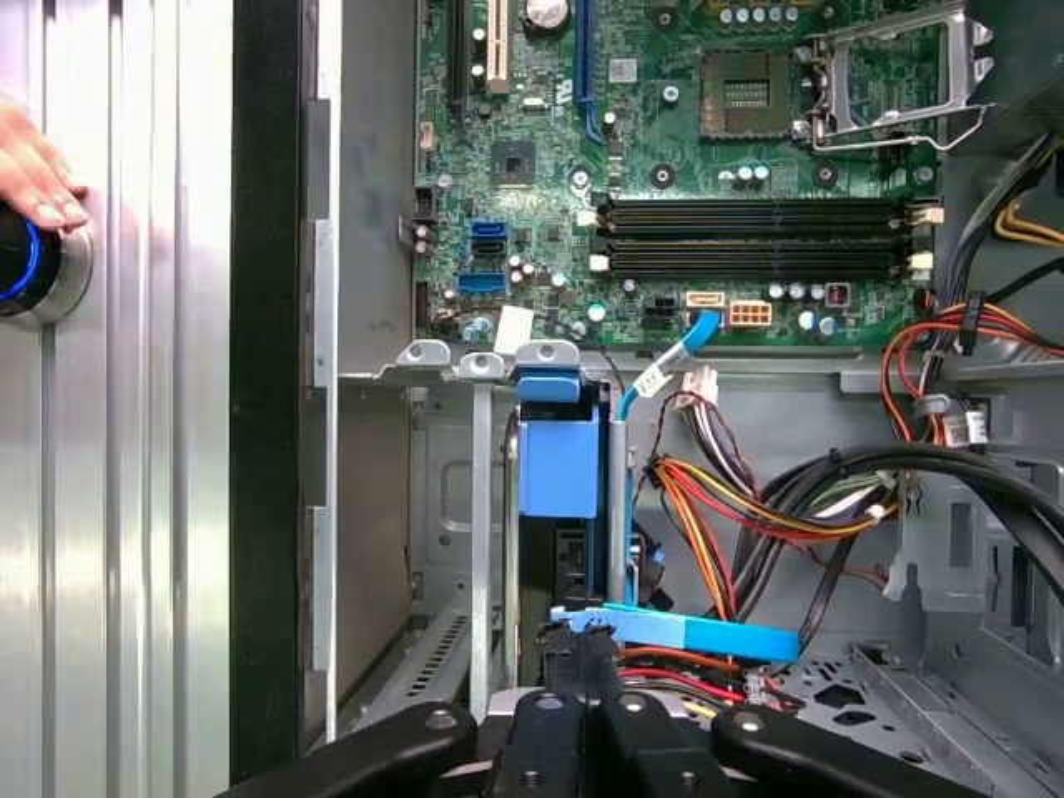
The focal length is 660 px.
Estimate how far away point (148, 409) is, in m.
0.361
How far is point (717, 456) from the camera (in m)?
0.296
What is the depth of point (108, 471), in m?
0.363
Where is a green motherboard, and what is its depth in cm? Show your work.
Location: (652, 108)
Edge pixels: (418, 173), (935, 173)
Span in pixels = 935 - 418 = 517 px
Actual span ≈ 24.4 cm
Distance = focal length × actual span / span in pixels = 660 × 24.4 / 517 = 31.1 cm
